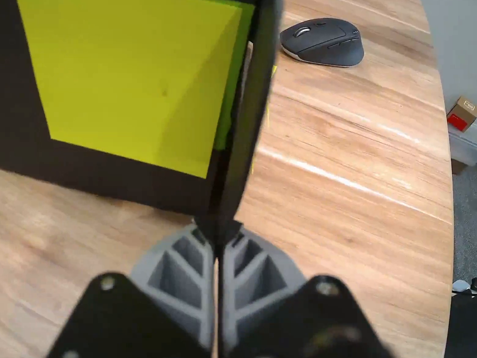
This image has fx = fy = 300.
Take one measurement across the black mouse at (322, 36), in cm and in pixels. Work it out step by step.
Real size ~ 5.3 cm
Edge pixels: (319, 64), (324, 18)
Apparent size = sqrt((324 - 319)**2 + (64 - 18)**2) = 46 px
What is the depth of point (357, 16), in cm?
46.7
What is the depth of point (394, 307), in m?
0.16
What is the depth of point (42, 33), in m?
0.10
